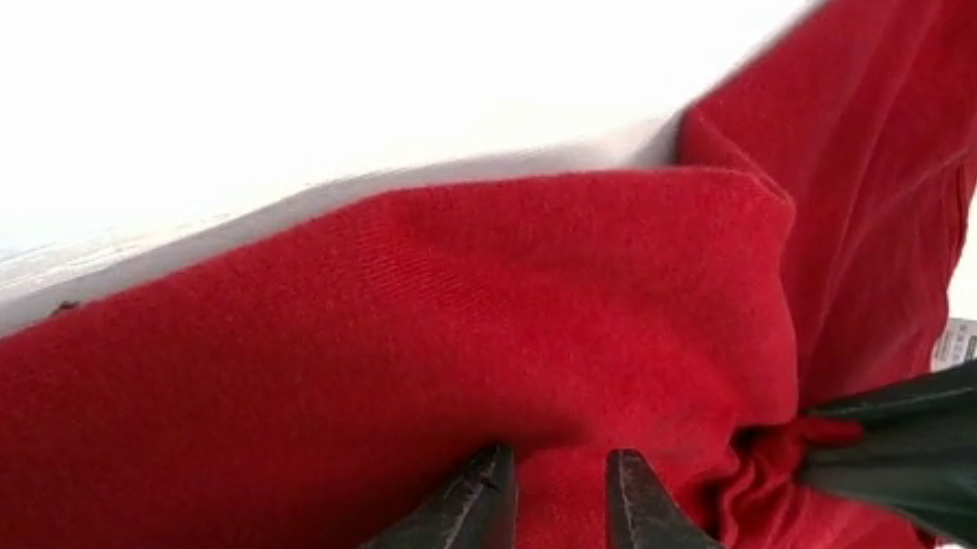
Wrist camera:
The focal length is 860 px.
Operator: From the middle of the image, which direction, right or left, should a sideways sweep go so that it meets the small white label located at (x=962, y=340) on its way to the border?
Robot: right
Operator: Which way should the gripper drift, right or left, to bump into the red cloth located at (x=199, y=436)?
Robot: left
